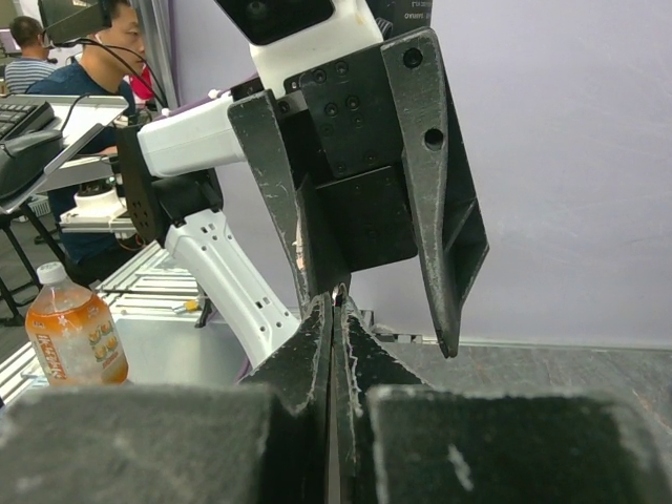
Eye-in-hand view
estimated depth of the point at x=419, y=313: 79 centimeters
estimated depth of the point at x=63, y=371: 60 centimeters
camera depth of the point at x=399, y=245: 23 centimeters
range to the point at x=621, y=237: 68 centimeters
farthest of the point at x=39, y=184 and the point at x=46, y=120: The point at x=46, y=120
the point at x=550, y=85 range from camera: 61 centimeters
